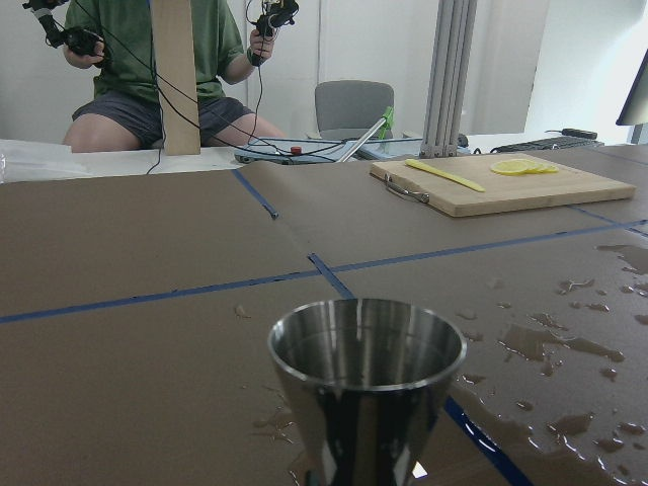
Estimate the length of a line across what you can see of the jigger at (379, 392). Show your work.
Real size ≈ 6.0 cm
Opposite edges: (285, 392), (447, 392)
Apparent size = 447 − 285 = 162 px
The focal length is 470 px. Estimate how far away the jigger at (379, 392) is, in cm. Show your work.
Distance = focal length × real size / apparent size = 470 × 6.0 / 162 = 17.4 cm
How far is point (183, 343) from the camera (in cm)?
33.4
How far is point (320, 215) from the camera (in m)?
0.590
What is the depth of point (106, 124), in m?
1.397
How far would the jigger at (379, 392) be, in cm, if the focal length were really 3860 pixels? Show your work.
Distance = focal length × real size / apparent size = 3860 × 6.0 / 162 = 143.0 cm
